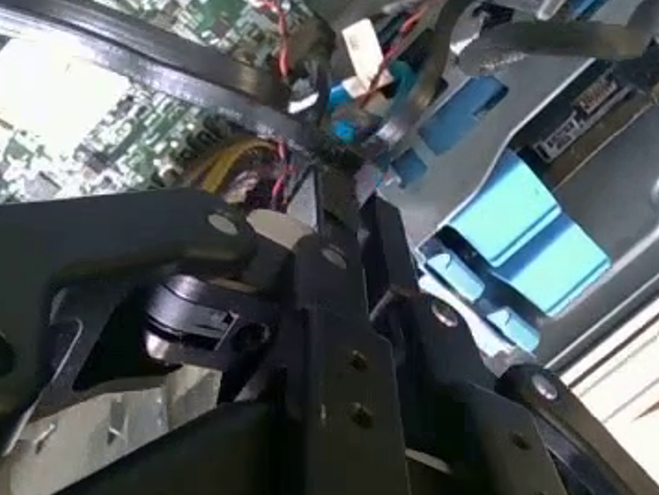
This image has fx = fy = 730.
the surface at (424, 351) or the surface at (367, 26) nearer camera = The surface at (424, 351)
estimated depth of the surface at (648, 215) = 248 millimetres
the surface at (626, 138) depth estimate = 273 millimetres
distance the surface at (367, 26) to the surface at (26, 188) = 159 millimetres
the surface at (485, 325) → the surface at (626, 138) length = 99 millimetres
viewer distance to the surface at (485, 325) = 230 millimetres
